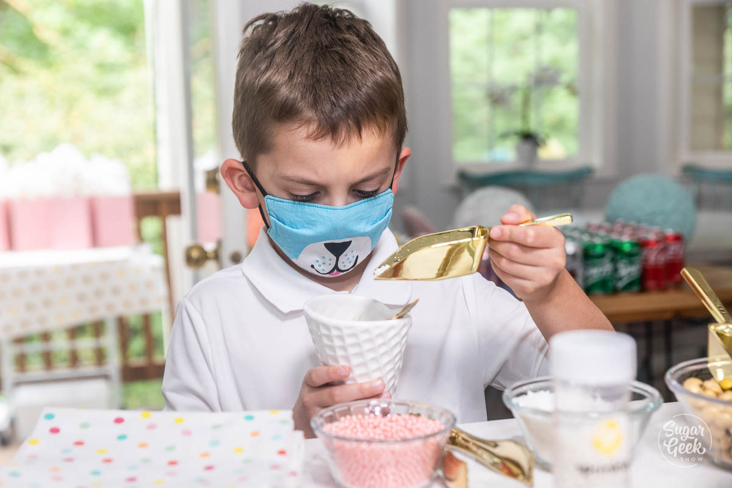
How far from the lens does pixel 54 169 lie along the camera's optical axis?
122 inches

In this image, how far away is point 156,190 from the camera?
3.67 m

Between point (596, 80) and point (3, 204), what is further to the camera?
point (596, 80)

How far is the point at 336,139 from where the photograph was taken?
0.74 metres

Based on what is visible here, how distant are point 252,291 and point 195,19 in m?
0.81

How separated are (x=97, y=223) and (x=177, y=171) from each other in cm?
106

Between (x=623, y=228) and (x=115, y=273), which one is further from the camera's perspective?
(x=115, y=273)

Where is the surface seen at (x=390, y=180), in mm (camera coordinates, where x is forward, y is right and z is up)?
(819, 29, 75)

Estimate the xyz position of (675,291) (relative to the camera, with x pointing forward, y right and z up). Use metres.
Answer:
(2.00, 0.90, -0.14)

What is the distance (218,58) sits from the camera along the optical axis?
1.25m

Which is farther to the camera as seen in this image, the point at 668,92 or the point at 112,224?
the point at 668,92

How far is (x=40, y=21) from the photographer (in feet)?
19.1

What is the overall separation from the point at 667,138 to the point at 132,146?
434 cm

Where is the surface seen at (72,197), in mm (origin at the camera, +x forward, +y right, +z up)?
(3133, -1334, 210)

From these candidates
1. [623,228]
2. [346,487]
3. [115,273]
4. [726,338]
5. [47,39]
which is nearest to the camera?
[346,487]

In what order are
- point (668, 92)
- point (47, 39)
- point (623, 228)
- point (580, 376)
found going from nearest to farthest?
point (580, 376) → point (623, 228) → point (668, 92) → point (47, 39)

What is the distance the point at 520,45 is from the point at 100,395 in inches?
125

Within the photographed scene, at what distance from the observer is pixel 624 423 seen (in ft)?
1.47

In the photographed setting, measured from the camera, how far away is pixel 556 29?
4.38m

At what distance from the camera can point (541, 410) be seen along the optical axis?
0.52 m

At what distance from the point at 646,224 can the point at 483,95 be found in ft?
7.62

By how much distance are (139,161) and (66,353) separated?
5.77 ft

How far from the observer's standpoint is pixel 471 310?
910mm
